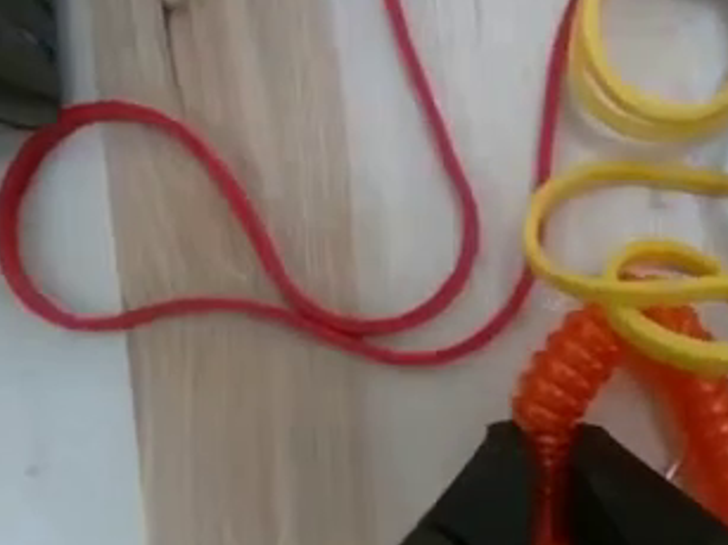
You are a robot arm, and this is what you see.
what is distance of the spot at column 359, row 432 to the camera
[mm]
103
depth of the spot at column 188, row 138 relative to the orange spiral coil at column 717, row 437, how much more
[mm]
22
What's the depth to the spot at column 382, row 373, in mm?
103
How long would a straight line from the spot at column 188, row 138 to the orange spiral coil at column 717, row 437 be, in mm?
80
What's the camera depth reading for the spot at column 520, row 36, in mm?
101
